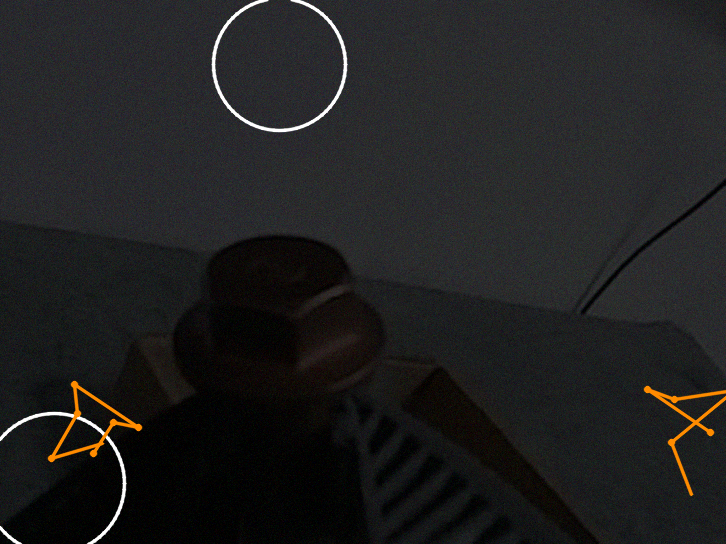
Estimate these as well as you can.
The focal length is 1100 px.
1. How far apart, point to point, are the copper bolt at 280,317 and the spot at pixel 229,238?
49 cm or so.
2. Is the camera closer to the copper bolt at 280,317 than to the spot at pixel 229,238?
Yes
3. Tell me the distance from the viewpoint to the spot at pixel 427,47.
That's 58 cm.
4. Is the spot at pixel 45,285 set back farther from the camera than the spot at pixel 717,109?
No
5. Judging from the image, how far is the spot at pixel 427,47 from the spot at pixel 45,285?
Best guess: 24 cm.
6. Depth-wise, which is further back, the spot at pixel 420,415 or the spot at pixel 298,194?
The spot at pixel 298,194 is the farther one.
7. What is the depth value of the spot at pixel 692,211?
Around 76 cm.
